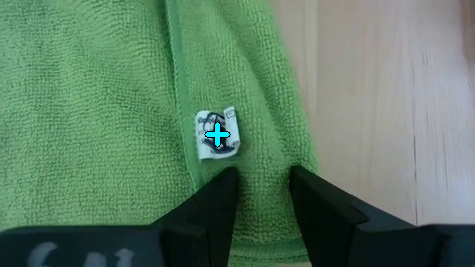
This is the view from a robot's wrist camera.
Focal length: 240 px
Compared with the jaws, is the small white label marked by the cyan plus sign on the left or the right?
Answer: left
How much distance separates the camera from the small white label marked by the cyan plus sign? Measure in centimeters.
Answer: 10
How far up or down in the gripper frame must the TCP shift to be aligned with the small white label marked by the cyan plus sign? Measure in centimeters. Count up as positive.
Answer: 2
